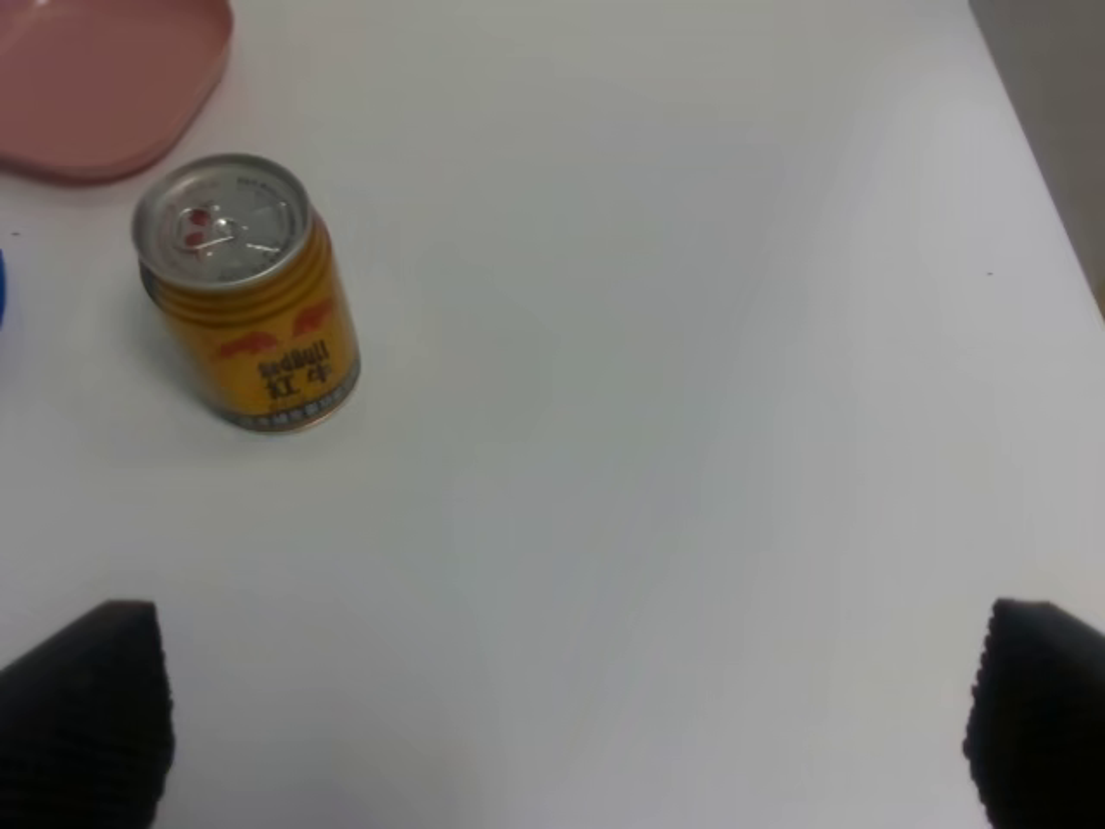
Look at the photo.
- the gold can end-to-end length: 10.6 centimetres
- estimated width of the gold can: 6.2 centimetres
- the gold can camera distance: 35.1 centimetres
